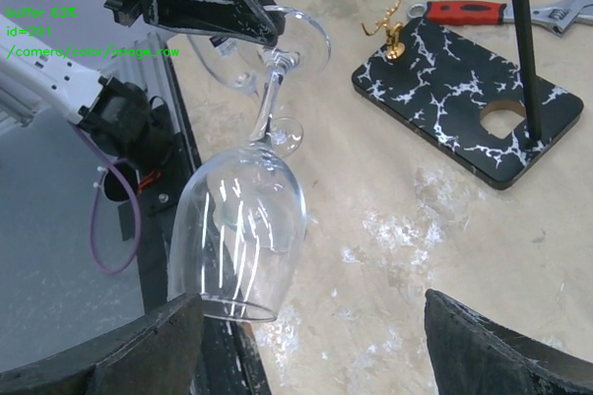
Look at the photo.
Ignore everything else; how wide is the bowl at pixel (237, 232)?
0.075 m.
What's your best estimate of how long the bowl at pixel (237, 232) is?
0.107 m.
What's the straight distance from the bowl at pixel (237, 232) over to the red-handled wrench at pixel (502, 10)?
0.528 m.
